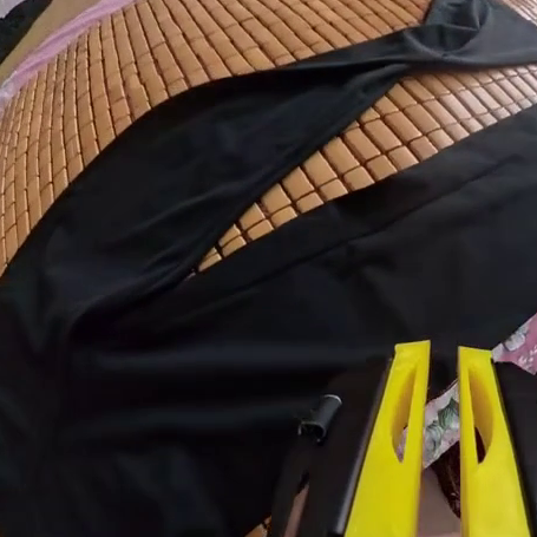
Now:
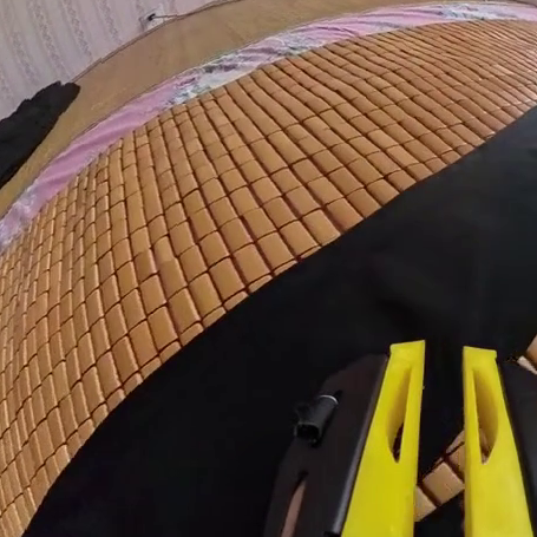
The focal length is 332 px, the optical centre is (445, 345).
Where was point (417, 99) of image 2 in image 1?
out of view
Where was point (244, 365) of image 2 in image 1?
[183, 137]
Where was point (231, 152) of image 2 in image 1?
[195, 18]
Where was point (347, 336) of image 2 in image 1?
[261, 115]
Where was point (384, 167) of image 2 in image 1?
[314, 22]
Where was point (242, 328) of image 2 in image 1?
[186, 116]
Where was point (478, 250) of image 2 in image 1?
[373, 70]
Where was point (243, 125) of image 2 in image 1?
[207, 1]
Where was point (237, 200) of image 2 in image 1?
[196, 46]
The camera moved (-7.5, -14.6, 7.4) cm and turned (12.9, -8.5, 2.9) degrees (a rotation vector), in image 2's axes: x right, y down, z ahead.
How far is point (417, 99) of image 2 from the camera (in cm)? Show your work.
In image 1: out of view, so can't triangulate
Estimated depth: about 38.4 cm
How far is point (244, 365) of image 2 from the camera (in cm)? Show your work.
In image 1: (183, 137)
Lens distortion: too large to triangulate
Estimated depth: about 22.2 cm
